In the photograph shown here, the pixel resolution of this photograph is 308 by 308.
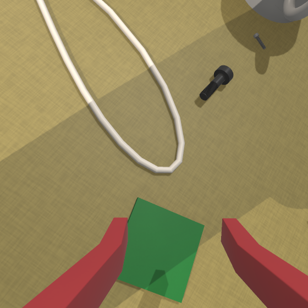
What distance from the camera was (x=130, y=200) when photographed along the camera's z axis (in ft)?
0.60

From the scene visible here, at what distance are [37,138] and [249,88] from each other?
0.18 meters

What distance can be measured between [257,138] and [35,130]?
17.6cm

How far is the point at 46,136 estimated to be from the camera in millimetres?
179

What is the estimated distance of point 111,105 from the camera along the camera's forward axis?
0.645 feet

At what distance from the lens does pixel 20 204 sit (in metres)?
0.17

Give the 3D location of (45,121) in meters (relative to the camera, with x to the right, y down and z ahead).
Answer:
(-0.076, -0.023, 0.181)

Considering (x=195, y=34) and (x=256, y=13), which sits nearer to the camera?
(x=195, y=34)

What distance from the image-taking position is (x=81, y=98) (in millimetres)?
192

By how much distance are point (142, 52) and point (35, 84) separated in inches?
3.39

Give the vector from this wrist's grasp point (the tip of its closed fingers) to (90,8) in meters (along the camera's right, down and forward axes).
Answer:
(-0.062, -0.156, 0.089)

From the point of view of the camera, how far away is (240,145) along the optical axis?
8.53 inches

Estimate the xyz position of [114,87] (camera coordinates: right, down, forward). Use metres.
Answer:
(-0.031, -0.052, 0.201)

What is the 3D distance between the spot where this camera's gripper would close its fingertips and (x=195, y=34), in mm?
183

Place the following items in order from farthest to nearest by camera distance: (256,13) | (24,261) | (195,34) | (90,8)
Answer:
(256,13), (195,34), (90,8), (24,261)

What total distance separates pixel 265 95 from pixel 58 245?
0.21 m

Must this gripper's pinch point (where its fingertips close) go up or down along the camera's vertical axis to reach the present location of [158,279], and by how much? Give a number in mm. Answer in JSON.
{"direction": "down", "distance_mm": 47}

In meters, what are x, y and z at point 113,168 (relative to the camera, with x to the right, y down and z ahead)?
(-0.029, 0.010, 0.185)

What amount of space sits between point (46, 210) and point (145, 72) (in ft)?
0.42

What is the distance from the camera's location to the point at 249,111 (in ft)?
0.75

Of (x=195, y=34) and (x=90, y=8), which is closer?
(x=90, y=8)

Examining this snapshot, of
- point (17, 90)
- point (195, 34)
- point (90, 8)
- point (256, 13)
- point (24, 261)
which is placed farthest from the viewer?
point (256, 13)

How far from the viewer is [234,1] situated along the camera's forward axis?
0.838 ft

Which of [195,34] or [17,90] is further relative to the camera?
[195,34]

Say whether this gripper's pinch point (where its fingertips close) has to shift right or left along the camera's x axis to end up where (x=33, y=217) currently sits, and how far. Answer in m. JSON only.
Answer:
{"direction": "left", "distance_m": 0.087}

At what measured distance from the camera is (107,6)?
0.692 ft

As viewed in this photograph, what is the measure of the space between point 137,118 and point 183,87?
0.163 ft
